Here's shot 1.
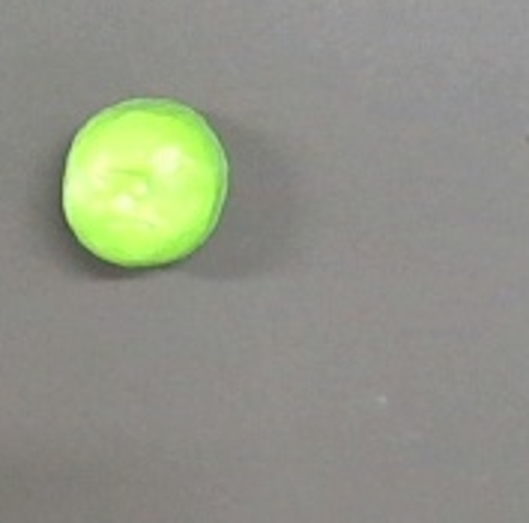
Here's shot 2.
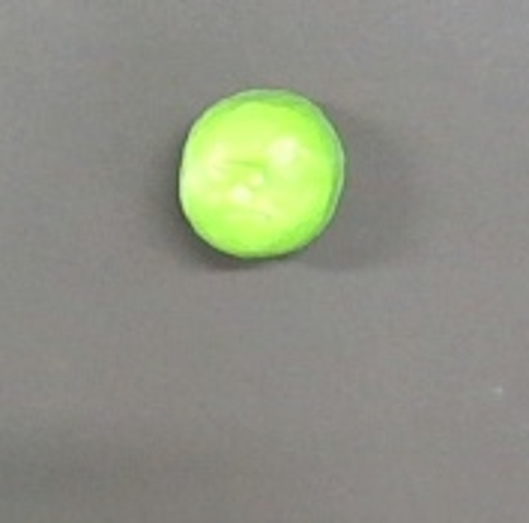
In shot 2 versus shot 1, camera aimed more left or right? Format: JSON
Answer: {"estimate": "left"}
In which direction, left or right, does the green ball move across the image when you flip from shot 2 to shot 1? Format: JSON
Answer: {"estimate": "left"}
